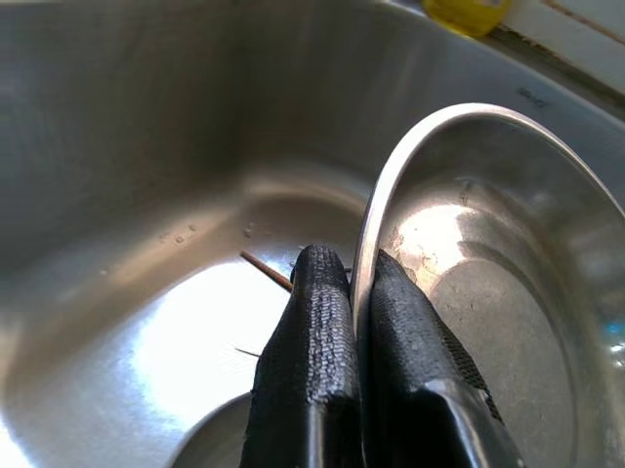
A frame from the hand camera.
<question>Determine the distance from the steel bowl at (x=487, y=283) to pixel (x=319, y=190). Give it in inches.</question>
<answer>10.7 in</answer>
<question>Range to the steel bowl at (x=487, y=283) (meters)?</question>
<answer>0.157 m</answer>
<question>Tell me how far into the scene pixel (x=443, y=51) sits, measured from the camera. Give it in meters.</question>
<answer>0.321 m</answer>
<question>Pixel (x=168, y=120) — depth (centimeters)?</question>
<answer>28.2 cm</answer>
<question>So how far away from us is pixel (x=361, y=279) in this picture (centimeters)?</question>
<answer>8.1 cm</answer>
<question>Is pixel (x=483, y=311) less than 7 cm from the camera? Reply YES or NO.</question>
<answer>NO</answer>
